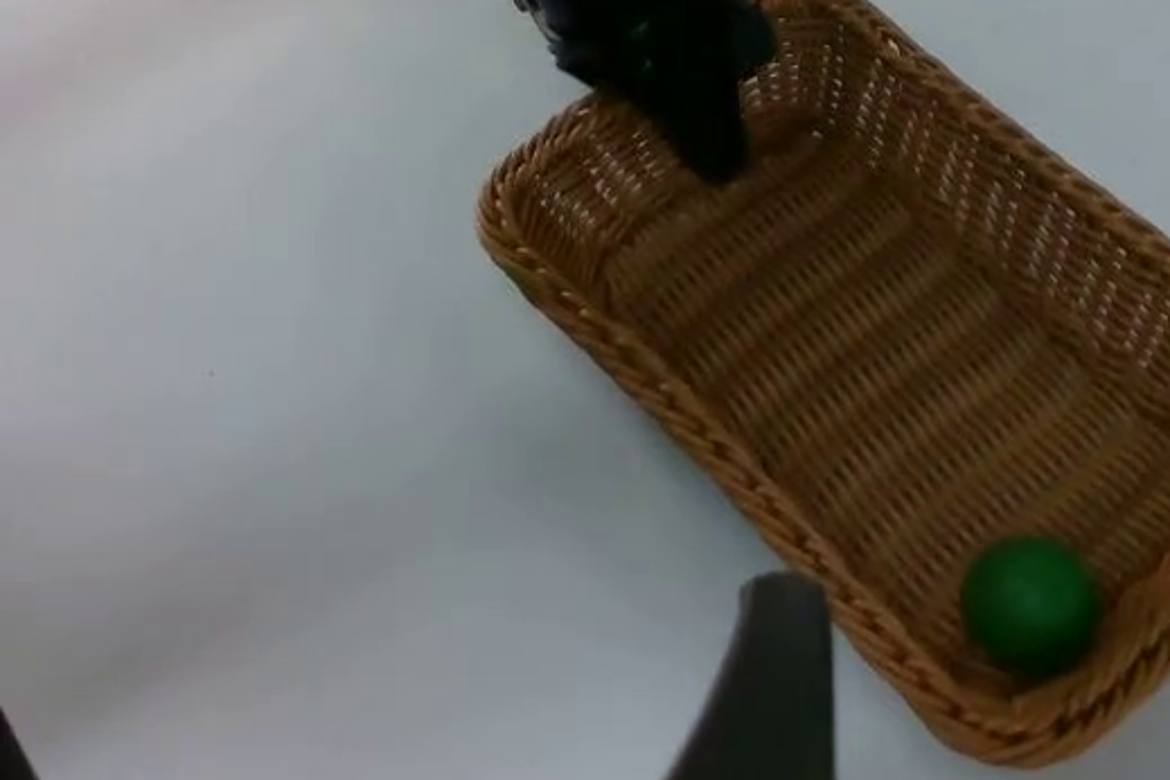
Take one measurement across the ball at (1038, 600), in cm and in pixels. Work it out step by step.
Real span ≈ 4.6 cm
Endpoints: (983, 651), (1083, 560)
Apparent span = √((1083 − 983)² + (651 − 560)²) = 135 px
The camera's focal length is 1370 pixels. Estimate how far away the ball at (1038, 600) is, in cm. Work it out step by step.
Depth = focal length × real span / apparent span = 1370 × 4.6 / 135 = 46.7 cm
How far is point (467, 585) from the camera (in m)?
0.489
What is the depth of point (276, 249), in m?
0.574
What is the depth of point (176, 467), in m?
0.514
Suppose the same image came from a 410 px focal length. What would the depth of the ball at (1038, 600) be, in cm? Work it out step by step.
Depth = focal length × real span / apparent span = 410 × 4.6 / 135 = 14.0 cm
